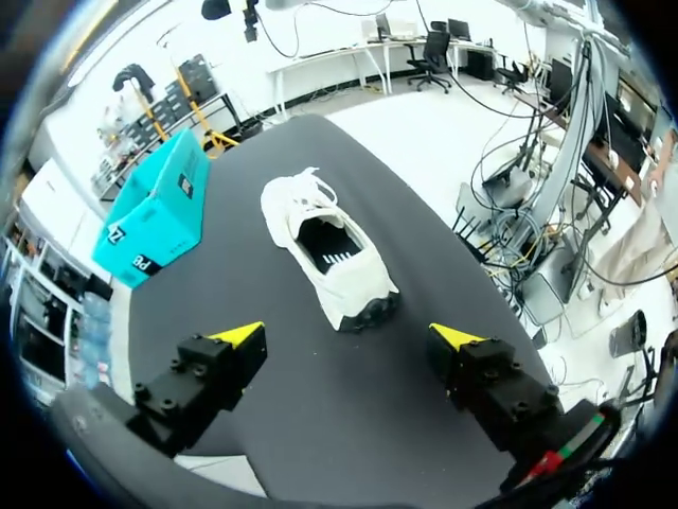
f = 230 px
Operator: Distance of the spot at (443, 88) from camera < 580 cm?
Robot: yes
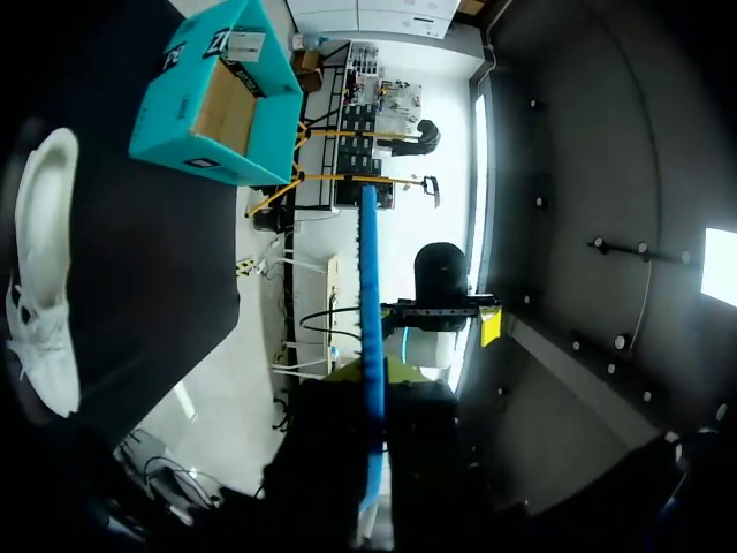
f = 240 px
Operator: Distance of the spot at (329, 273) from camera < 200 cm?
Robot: no
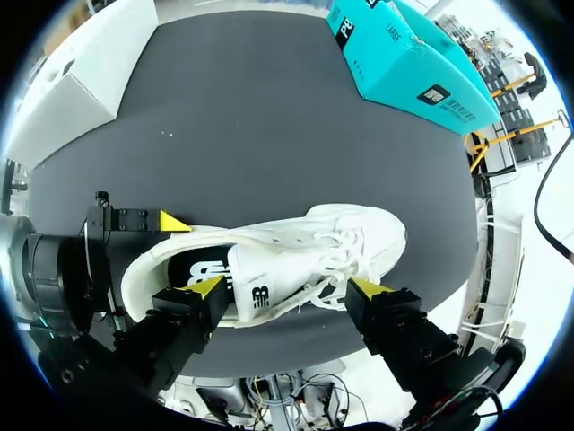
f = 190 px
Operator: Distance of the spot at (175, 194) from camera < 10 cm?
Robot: no
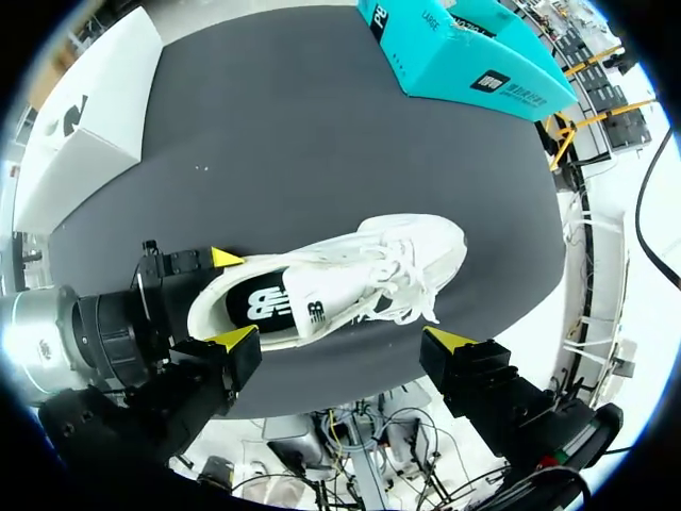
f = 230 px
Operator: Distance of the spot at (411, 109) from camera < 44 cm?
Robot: yes
